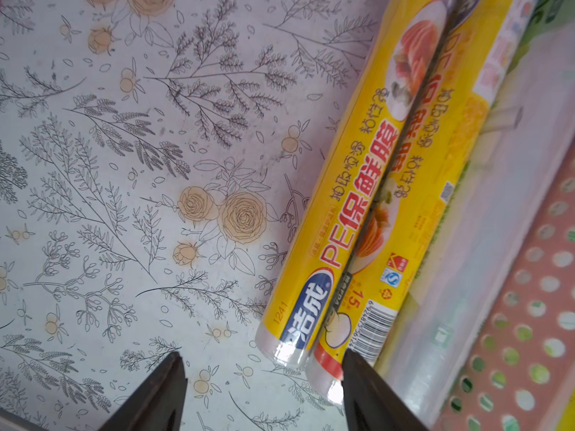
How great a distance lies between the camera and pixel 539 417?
11.7cm

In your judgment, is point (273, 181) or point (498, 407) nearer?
point (498, 407)

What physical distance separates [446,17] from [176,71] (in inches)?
7.38

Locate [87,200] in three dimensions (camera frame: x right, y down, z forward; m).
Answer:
(-0.166, -0.011, 0.186)

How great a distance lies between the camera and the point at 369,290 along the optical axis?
0.500 ft

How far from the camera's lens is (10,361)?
0.187 m

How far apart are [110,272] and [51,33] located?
18.7 cm

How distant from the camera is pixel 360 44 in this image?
19.0 cm

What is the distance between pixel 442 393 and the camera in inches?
5.73

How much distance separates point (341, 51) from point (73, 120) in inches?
8.64

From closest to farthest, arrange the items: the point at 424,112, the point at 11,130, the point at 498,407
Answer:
the point at 498,407 → the point at 424,112 → the point at 11,130

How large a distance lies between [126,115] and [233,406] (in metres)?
0.241

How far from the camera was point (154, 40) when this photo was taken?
0.185 metres

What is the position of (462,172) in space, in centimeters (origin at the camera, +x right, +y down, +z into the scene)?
(10.7, -2.5, 15.9)

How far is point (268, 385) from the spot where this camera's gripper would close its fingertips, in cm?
12.9

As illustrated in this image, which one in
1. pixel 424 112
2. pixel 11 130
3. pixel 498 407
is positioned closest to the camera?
pixel 498 407

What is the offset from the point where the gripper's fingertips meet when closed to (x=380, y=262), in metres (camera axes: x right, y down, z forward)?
(0.064, -0.026, 0.060)

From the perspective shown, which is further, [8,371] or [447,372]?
[8,371]

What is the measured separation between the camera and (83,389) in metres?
0.190

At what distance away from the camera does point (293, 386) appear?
196 mm

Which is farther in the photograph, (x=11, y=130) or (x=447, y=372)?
(x=11, y=130)

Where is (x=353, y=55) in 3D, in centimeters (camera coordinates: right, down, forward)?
(4.9, -11.2, 19.0)

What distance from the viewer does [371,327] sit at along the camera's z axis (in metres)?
0.151

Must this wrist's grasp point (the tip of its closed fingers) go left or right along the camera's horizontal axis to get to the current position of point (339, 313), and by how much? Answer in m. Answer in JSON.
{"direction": "right", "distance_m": 0.041}

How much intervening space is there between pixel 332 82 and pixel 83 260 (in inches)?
9.55

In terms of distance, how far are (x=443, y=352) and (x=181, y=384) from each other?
14.6 centimetres

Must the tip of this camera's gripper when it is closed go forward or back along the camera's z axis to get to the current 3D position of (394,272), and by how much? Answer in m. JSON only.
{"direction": "forward", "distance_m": 0.057}
